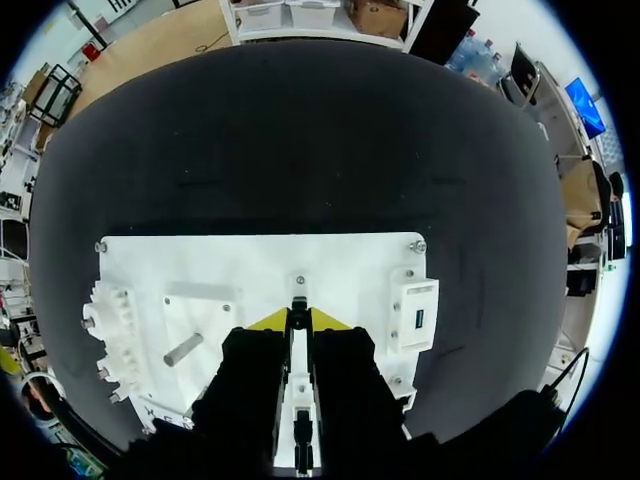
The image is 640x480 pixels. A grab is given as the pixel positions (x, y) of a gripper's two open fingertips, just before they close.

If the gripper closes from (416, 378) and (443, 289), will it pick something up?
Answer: No

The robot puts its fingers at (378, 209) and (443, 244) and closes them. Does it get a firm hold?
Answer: No

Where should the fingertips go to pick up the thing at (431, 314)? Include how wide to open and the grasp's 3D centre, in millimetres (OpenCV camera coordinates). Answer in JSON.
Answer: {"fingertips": [[397, 266], [413, 353]], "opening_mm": 72, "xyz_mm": [71, 57, 132]}

